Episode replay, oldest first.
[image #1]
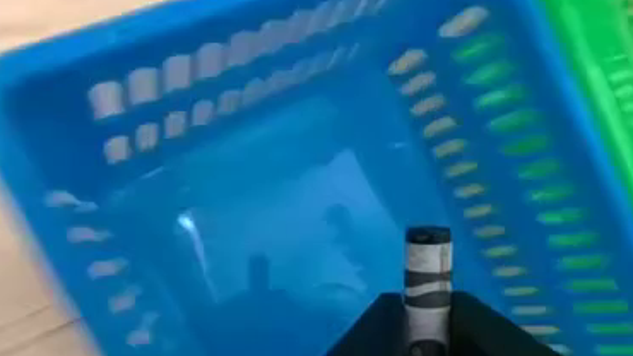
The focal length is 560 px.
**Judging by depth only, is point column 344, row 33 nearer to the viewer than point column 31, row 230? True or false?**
False.

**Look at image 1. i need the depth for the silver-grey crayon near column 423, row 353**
9.0 centimetres.

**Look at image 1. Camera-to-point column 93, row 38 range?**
9.0 centimetres.

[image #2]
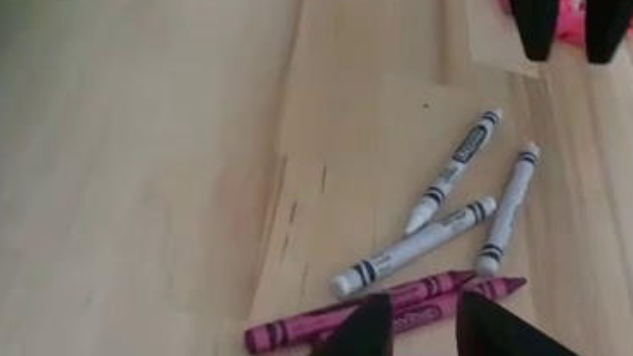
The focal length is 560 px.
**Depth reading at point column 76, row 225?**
19.4 centimetres.

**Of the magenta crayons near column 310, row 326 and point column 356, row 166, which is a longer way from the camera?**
Point column 356, row 166.

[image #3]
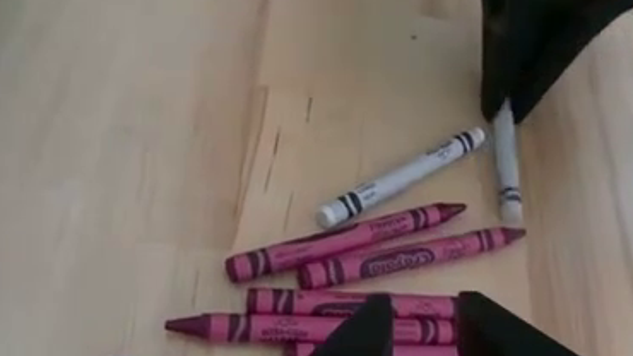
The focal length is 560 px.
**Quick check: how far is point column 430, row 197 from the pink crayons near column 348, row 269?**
5.1 centimetres.

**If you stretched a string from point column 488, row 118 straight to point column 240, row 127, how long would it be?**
10.8 centimetres.

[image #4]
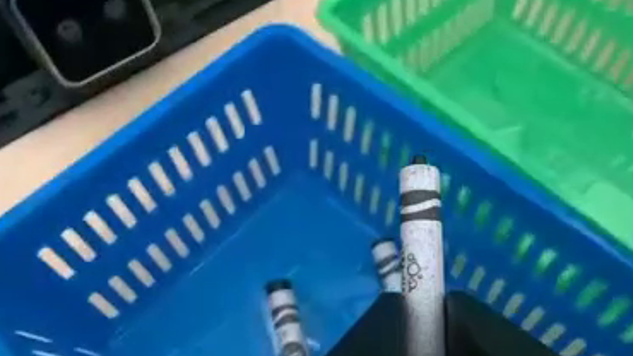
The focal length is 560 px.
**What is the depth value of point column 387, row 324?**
8.5 centimetres.

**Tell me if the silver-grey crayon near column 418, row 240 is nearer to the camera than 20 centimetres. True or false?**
True.

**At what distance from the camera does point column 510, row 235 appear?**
14.4 centimetres.

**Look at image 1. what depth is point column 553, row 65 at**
12.4 centimetres.

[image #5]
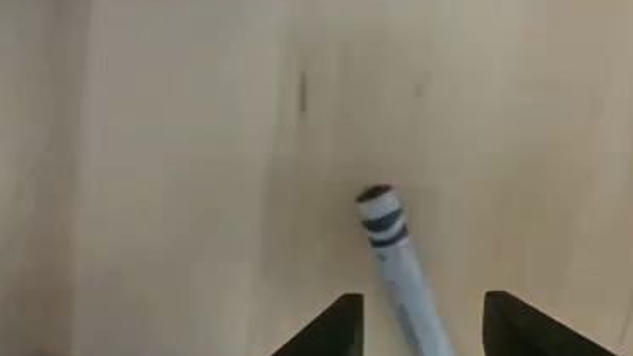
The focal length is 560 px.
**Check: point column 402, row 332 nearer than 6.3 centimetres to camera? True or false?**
False.

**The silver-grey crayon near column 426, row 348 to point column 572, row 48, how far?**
7.2 centimetres.

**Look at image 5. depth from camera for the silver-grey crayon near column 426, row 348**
12.2 centimetres.

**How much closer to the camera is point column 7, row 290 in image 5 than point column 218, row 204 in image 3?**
5.7 centimetres.

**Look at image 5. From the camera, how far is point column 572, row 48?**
11.3 centimetres.

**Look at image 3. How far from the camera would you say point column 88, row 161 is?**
18.8 centimetres.

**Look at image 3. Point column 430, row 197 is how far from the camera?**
21.1 centimetres.

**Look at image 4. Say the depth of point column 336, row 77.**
16.2 centimetres.

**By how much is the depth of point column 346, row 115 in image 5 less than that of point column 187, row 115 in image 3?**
8.7 centimetres.

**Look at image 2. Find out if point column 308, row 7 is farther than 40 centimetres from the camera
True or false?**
False.

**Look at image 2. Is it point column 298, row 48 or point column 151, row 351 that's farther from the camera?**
Point column 298, row 48.

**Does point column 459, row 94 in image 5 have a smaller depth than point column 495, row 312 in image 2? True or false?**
False.

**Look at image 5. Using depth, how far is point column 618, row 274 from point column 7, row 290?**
14.0 centimetres.

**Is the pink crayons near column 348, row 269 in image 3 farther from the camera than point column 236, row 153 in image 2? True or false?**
False.

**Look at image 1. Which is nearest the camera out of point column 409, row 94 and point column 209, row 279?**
Point column 209, row 279.

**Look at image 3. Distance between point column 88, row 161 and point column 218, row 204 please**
4.3 centimetres.

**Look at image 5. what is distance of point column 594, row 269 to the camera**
11.8 centimetres.

